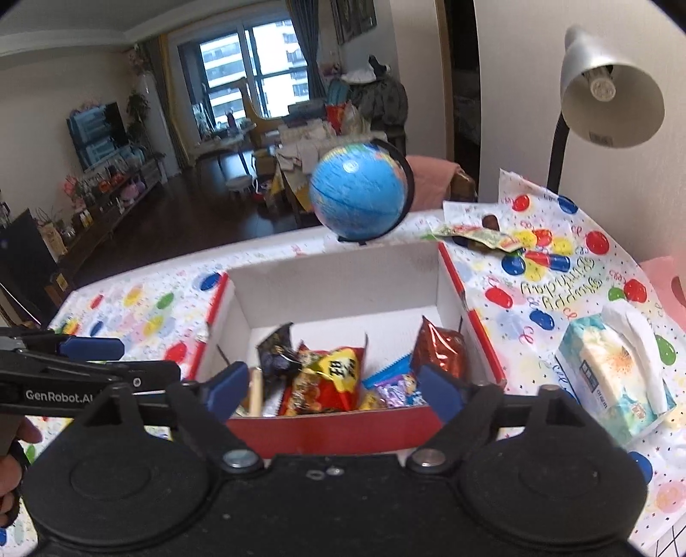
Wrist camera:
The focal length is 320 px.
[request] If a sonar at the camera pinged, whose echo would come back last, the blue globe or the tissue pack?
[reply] the blue globe
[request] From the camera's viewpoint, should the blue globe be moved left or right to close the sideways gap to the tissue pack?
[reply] right
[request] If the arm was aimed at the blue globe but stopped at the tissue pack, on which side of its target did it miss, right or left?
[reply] right
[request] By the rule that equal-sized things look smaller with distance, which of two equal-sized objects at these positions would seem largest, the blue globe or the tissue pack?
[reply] the tissue pack
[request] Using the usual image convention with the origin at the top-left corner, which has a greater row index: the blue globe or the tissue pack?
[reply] the tissue pack
